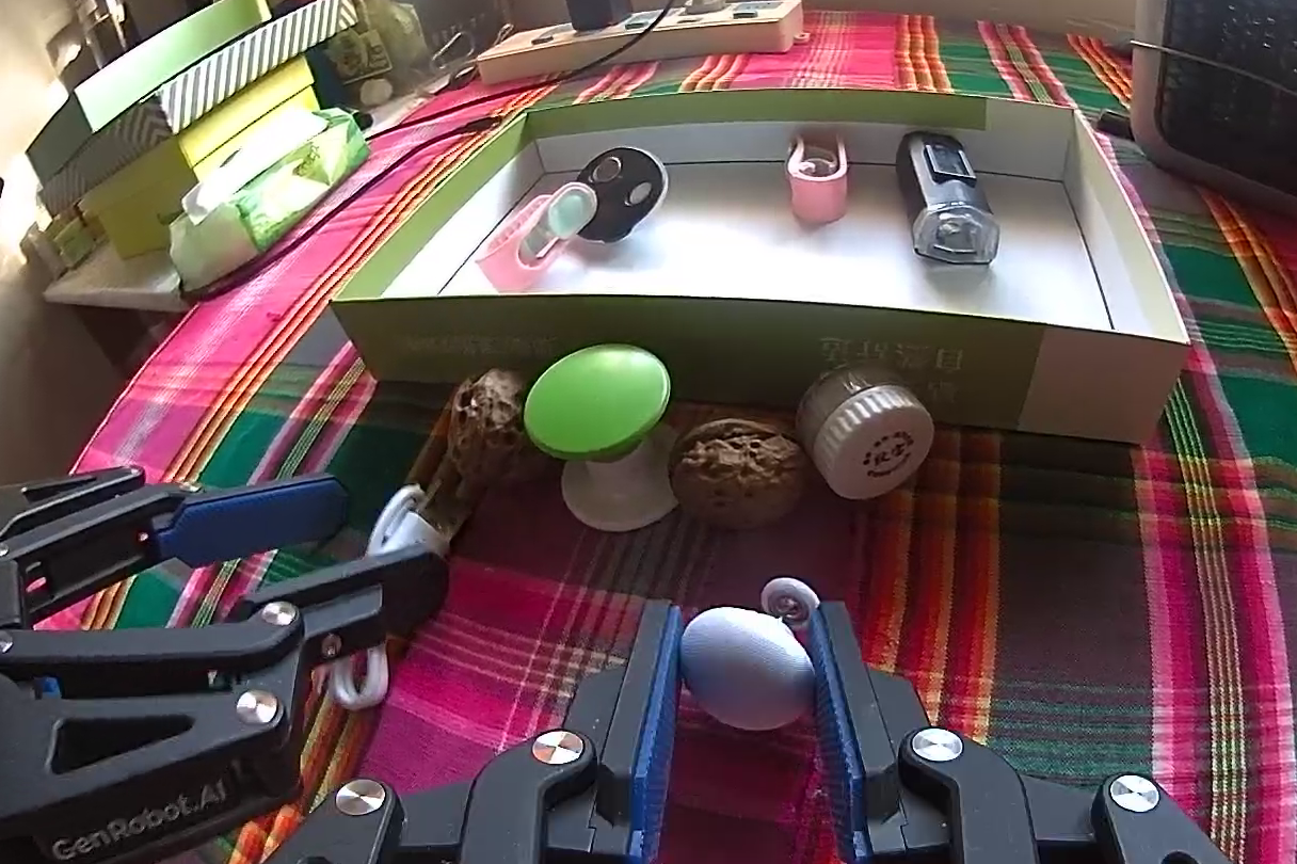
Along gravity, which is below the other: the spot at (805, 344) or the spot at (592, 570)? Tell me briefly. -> Of the spot at (805, 344) and the spot at (592, 570), the spot at (592, 570) is lower.
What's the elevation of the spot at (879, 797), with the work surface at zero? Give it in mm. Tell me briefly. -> Measured up from the work surface, the spot at (879, 797) is at 42mm.
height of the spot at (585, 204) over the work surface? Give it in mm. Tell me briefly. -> Measured up from the work surface, the spot at (585, 204) is at 20mm.
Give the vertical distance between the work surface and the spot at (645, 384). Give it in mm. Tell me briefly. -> Relative to the work surface, the height of the spot at (645, 384) is 30mm.
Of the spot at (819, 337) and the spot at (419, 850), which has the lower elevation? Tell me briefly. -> Of the spot at (819, 337) and the spot at (419, 850), the spot at (819, 337) is lower.
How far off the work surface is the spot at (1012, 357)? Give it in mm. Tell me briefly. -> Measured up from the work surface, the spot at (1012, 357) is at 27mm.
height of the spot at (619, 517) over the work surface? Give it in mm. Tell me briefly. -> Measured up from the work surface, the spot at (619, 517) is at 0mm.
